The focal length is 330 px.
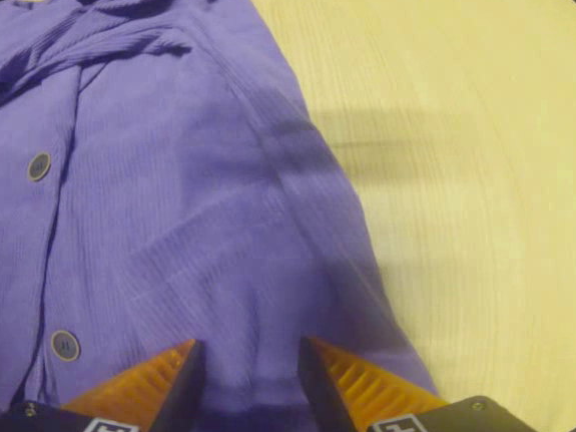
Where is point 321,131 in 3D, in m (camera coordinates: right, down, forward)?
(0.018, -0.048, 0.158)

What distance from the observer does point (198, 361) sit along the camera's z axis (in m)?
0.120

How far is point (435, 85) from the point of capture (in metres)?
0.163

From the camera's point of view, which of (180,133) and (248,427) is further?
(180,133)

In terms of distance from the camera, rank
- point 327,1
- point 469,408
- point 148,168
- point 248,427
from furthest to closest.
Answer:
1. point 327,1
2. point 148,168
3. point 248,427
4. point 469,408

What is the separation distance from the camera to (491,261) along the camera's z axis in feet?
0.444

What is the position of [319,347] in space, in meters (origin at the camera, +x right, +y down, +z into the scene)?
(0.014, 0.062, 0.125)

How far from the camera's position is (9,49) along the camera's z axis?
155mm

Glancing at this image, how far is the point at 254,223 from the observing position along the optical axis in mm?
143

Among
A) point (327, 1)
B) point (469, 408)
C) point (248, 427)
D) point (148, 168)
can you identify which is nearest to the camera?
point (469, 408)

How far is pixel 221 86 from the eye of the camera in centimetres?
15.9

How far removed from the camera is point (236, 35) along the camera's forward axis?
0.549 ft

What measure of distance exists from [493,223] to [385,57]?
0.126 meters

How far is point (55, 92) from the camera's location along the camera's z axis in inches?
6.69

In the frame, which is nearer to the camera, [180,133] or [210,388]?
[210,388]

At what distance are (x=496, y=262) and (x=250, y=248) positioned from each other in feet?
0.397

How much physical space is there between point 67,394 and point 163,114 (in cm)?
19.1

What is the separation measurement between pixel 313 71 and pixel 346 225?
104mm

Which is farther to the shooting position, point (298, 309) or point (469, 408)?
point (298, 309)

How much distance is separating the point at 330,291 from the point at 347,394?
0.053 meters

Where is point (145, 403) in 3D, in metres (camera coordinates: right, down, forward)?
(-0.046, 0.073, 0.084)

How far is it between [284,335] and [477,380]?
0.339 feet

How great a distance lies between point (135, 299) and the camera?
135mm
